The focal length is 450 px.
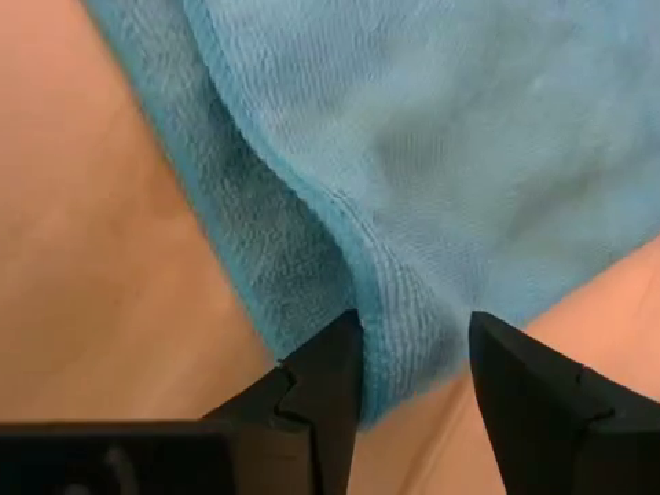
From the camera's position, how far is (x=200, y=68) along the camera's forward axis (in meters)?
0.106

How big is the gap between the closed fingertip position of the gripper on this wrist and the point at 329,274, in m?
0.027

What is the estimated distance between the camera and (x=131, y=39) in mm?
102

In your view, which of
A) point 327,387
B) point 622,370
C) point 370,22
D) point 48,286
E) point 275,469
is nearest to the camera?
point 275,469

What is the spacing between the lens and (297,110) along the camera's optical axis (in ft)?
0.372

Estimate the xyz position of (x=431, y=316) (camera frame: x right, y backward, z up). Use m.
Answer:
(0.027, -0.114, -0.018)

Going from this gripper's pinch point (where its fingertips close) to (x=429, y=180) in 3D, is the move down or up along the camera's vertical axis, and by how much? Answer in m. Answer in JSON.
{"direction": "up", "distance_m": 0.039}

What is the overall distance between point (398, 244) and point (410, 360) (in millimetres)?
31

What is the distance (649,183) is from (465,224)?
3.69 inches

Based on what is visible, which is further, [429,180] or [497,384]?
[429,180]

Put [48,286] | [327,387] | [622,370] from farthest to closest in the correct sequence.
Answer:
1. [622,370]
2. [48,286]
3. [327,387]

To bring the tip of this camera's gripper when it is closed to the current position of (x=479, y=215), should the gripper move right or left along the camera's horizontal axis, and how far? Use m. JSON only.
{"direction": "right", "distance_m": 0.025}

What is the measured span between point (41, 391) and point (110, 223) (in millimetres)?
39

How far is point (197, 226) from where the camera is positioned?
11.0cm

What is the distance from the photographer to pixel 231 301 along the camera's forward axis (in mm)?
114

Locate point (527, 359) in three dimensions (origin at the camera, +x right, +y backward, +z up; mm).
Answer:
(34, -74, -19)

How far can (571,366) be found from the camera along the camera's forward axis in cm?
7.1

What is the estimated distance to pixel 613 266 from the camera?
0.553 feet

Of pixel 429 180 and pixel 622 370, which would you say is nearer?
pixel 429 180

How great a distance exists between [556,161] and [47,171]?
0.145 metres

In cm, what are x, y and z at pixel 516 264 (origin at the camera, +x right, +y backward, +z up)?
(6.1, -14.0, -0.6)

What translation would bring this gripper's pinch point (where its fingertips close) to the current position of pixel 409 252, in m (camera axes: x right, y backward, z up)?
(0.000, -0.013, 0.019)

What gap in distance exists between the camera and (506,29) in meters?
0.138

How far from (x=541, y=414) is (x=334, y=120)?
85 millimetres

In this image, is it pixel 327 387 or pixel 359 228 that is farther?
pixel 359 228

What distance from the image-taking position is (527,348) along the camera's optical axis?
7.8 centimetres

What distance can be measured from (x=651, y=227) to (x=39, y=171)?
0.202 metres
